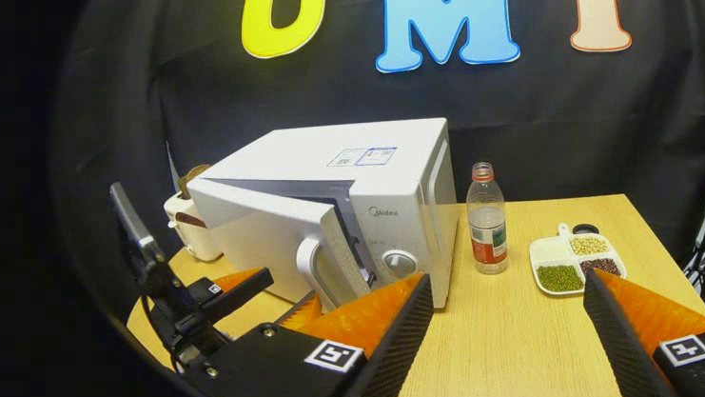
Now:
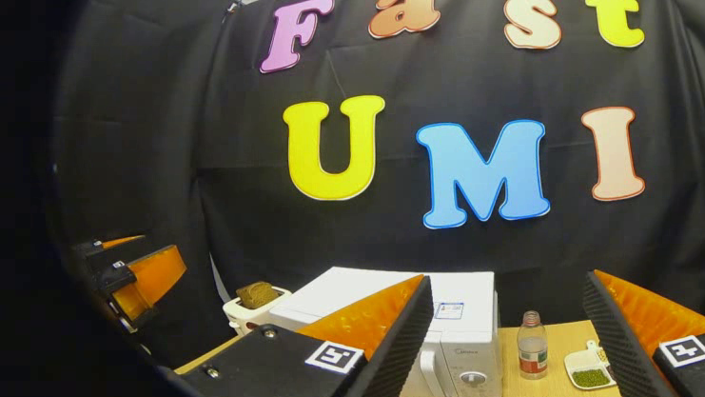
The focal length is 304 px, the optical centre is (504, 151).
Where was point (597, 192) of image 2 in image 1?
[576, 41]
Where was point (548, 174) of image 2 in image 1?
[518, 17]
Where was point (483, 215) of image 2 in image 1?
[441, 57]
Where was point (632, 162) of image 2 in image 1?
[617, 14]
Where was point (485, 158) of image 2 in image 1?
out of view
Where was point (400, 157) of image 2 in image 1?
[352, 3]
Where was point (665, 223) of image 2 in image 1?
[654, 90]
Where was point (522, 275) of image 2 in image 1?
[485, 134]
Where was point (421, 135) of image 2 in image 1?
out of view
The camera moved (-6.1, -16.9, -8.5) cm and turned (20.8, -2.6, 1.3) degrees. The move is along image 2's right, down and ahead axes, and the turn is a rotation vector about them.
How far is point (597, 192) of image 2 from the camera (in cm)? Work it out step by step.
In image 1: (576, 41)
Lens distortion: too large to triangulate
Estimated depth ≈ 80.5 cm
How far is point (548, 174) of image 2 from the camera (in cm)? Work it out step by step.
In image 1: (518, 17)
Lens distortion: too large to triangulate
Estimated depth ≈ 81.3 cm
